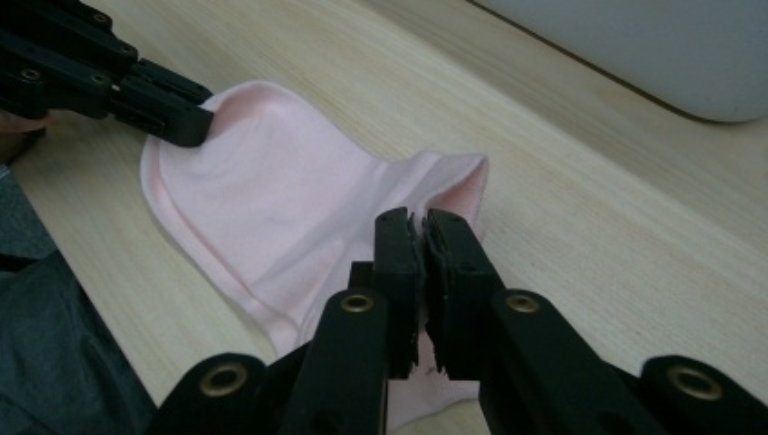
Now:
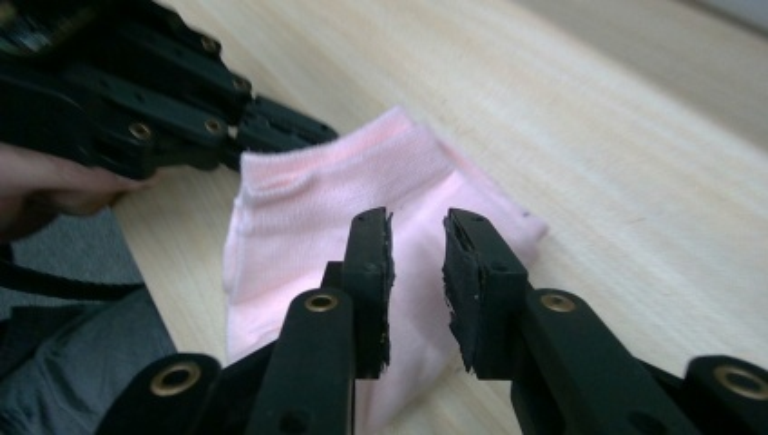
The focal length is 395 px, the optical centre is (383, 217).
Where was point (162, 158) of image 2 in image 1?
[52, 100]
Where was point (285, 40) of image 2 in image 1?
[177, 30]
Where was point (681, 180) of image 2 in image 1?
[463, 119]
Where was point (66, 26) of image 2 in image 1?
moved
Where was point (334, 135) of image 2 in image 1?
[209, 94]
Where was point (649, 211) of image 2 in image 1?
[440, 140]
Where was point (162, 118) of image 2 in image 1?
[55, 66]
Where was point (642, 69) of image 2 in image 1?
[443, 48]
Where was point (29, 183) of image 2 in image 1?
out of view
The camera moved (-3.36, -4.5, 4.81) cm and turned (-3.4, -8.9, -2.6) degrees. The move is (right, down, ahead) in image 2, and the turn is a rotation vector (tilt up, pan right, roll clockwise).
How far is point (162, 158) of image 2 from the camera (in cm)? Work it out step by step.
Match in image 1: (52, 100)
Lens distortion: small
Corrected for the turn = (52, 100) rotated by (3.4, 8.9, 2.6) degrees = (145, 76)
Parallax in y = 76 − 158 = -82 px
Pixels from centre = 76 − 217 = -141 px
Depth = (focal length × move down − pixels from centre × move ahead) ÷ parallax = (395 × (-4.5) − (-141) × 4.81) ÷ (-82) = (-1777.5 − (-678.21)) ÷ (-82) = -1099.29 ÷ (-82) = 13.4 cm
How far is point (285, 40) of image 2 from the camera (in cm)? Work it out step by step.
Match in image 1: (177, 30)
Lens distortion: small
Corrected for the turn = (177, 30) rotated by (3.4, 8.9, 2.6) degrees = (254, 6)
Parallax in y = 6 − 40 = -34 px
Pixels from centre = 6 − 217 = -211 px
Depth = (focal length × move down − pixels from centre × move ahead) ÷ parallax = (395 × (-4.5) − (-211) × 4.81) ÷ (-34) = (-1777.5 − (-1014.91)) ÷ (-34) = -762.59 ÷ (-34) = 22.4 cm
